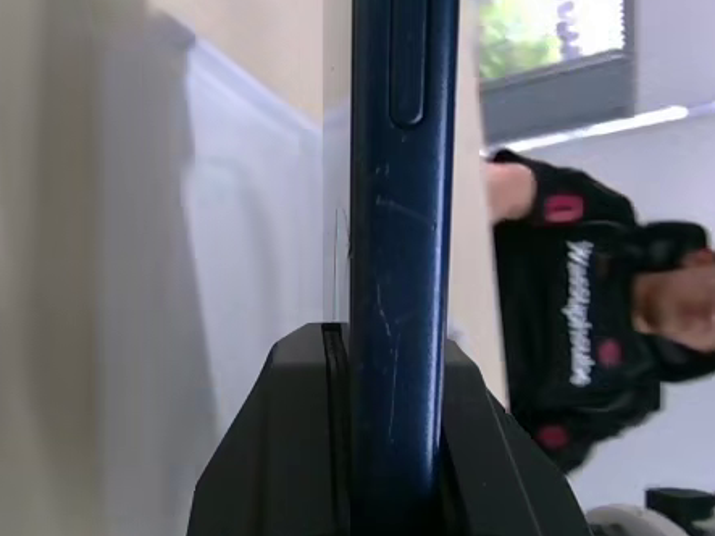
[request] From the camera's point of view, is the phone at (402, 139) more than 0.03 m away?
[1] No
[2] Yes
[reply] [2]
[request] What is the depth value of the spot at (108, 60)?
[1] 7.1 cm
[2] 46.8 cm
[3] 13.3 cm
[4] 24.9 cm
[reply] [3]
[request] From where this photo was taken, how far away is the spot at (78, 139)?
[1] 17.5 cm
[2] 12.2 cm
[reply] [2]
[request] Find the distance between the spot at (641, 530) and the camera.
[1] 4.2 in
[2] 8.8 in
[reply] [2]
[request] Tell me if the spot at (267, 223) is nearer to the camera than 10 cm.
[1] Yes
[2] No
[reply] [2]
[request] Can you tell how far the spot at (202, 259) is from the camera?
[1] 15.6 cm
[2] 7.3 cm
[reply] [1]
